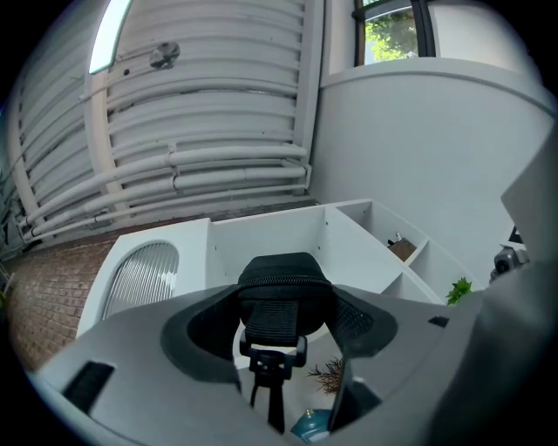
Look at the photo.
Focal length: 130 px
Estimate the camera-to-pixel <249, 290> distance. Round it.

9 cm

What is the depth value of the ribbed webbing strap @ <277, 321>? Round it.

8 cm

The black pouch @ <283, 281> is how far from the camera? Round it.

9 cm

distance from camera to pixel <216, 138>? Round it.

99 cm

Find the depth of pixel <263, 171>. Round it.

92 cm

